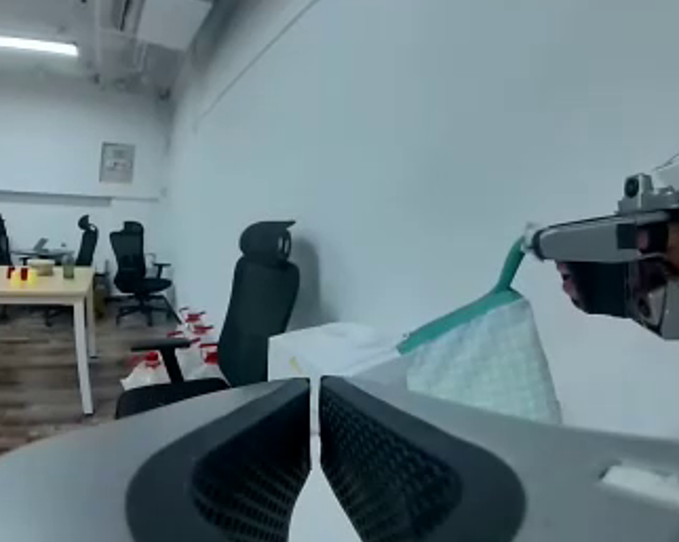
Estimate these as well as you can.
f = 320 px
Figure out whether point <53, 108> or point <235, 357> is nearer the camera. point <235, 357>
Figure out whether point <460, 218> or point <226, 226> is nearer the camera. point <460, 218>
Figure out whether point <361, 220> or point <125, 159> is nearer the camera. point <361, 220>
What's the depth to point <62, 87> (cm)? 290
Let me check the distance from point <235, 357> to point <361, 220>. Give it in cm. 73
